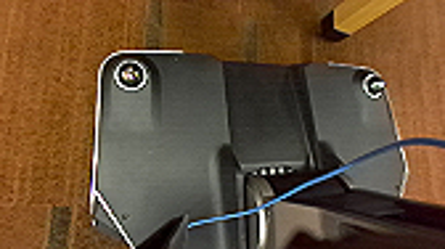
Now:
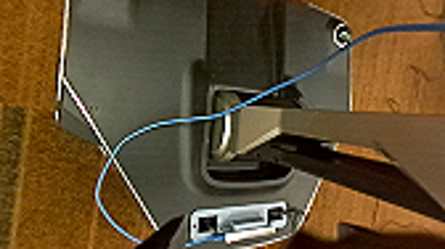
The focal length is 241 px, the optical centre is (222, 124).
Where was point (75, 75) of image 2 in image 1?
[106, 186]
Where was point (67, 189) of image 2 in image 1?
out of view
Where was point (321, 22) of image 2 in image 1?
[347, 77]
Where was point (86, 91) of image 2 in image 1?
[117, 200]
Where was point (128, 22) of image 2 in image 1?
[151, 123]
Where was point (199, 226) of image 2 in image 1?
out of view
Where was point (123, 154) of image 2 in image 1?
out of view
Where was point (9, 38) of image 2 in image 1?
[57, 143]
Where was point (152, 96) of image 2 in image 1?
[180, 192]
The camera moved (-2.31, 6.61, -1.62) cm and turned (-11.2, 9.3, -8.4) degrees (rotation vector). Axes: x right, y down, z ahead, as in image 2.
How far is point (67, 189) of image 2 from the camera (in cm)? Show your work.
Same point in image 1: out of view, so can't triangulate
Depth by eye ≈ 62.3 cm
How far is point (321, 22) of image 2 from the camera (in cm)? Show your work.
Same point in image 1: (347, 77)
Lens distortion: small
Without the rotation = (347, 77) rotated by (11.2, -9.3, 8.4) degrees = (314, 47)
Parallax in y = 47 - 22 = 25 px
Pixels from centre = 47 - 124 = -77 px
Depth = (focal length * move down - pixels from centre * move ahead) / parallax = (241 * 6.61 - (-77) * (-1.62)) / 25 = (1593.01 - 124.74) / 25 = 1468.27 / 25 = 58.7 cm
